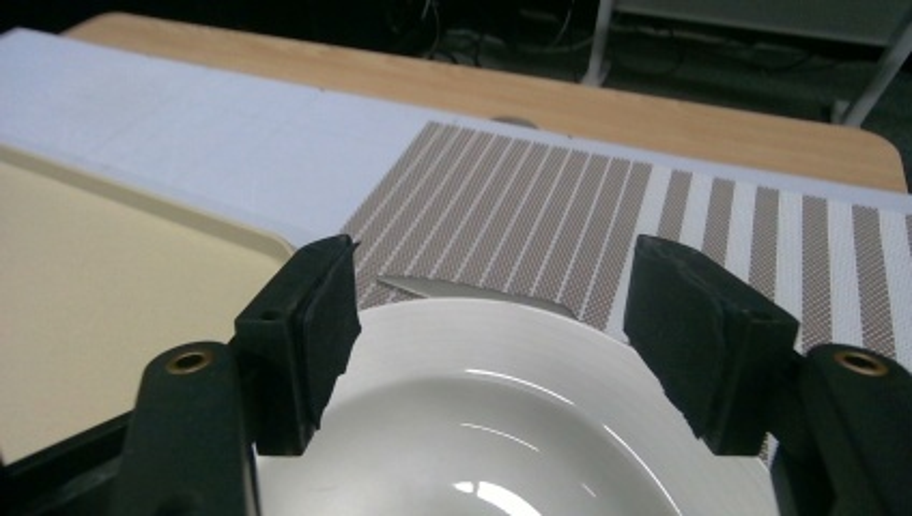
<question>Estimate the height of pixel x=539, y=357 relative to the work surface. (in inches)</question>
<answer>1.2 inches</answer>
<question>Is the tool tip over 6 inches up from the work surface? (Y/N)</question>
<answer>N</answer>
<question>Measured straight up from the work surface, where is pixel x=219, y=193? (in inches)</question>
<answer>0.0 inches</answer>
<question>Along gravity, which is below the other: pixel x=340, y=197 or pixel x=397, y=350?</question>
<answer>pixel x=340, y=197</answer>
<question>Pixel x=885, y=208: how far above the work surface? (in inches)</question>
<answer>0.6 inches</answer>
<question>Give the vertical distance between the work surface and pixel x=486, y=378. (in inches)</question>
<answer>0.9 inches</answer>
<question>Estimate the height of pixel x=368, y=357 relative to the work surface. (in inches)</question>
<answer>1.0 inches</answer>
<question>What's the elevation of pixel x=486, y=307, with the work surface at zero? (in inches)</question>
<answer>1.3 inches</answer>
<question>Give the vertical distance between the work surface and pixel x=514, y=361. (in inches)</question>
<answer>1.1 inches</answer>
